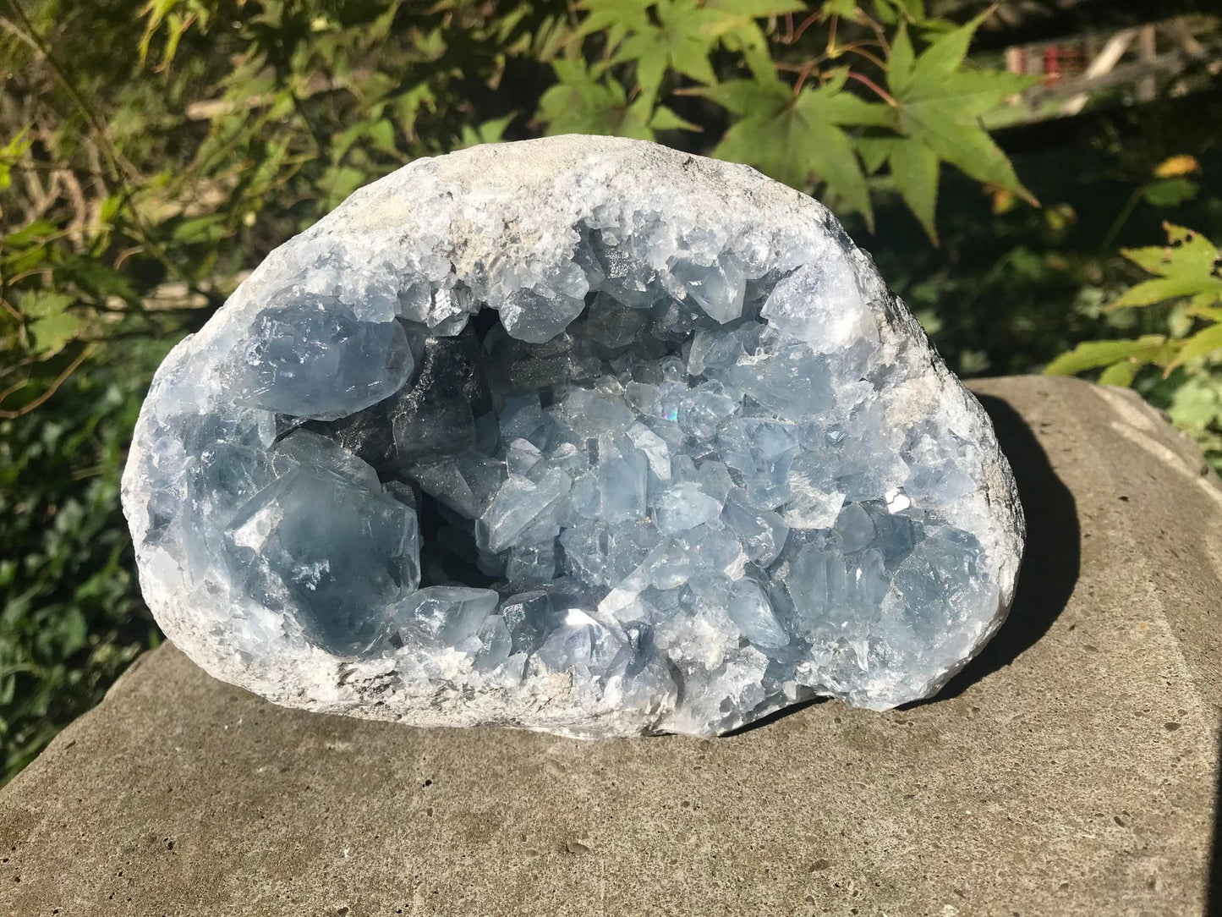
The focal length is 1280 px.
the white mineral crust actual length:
17.5 cm
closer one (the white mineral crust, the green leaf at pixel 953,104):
the white mineral crust
